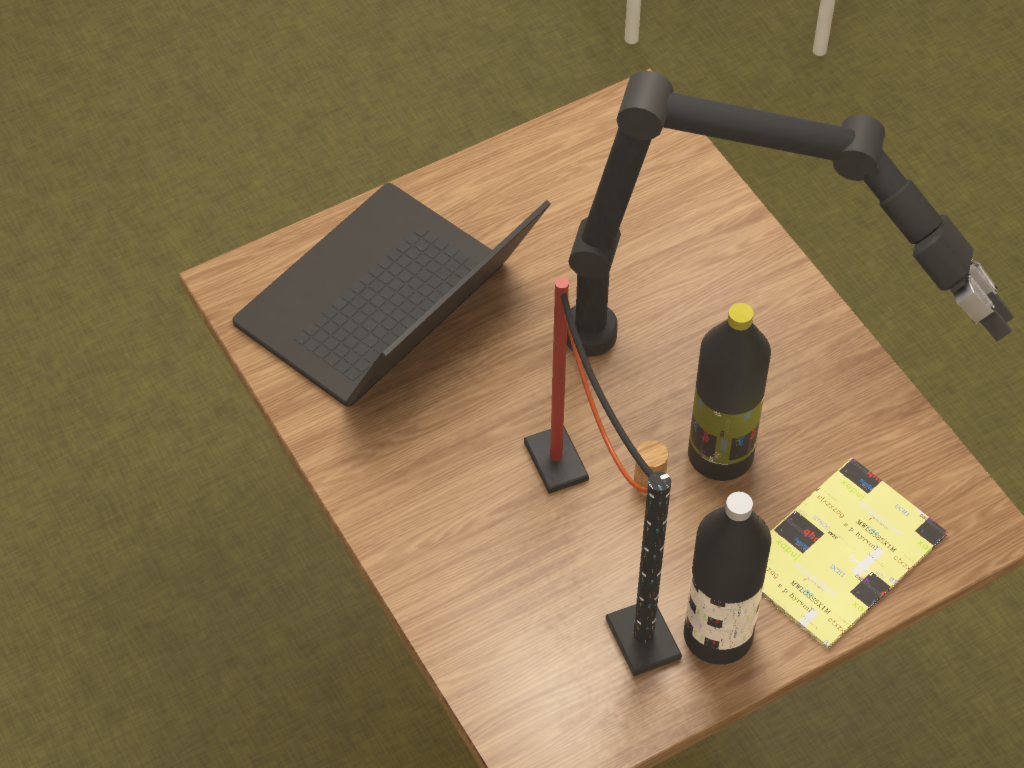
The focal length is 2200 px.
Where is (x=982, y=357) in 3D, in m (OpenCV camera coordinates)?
(0.856, -0.048, 4.012)

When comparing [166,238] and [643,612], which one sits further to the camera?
[166,238]

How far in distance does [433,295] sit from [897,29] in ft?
5.829

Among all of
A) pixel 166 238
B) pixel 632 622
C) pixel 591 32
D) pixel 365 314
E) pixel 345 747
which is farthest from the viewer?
pixel 591 32

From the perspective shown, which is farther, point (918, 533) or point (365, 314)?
point (365, 314)

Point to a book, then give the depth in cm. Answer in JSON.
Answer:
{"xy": [844, 551], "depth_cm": 283.7}

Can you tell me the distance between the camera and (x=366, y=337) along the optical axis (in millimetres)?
3028

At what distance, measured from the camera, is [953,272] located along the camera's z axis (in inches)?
107.56

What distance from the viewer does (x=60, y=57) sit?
443.6 cm

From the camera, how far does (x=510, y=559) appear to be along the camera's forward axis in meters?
2.840

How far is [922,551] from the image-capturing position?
283.7 cm

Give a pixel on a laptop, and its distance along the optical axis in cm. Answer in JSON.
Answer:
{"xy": [372, 292], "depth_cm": 307.1}

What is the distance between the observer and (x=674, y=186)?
319.9 cm

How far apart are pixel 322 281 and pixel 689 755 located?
103.9 centimetres

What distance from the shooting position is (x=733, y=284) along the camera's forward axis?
3097 mm

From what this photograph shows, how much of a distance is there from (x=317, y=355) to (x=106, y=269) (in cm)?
123.4

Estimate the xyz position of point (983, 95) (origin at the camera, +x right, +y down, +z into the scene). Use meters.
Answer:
(0.937, -0.573, 4.380)

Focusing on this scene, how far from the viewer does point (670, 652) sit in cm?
274.6

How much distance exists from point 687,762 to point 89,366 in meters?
1.308
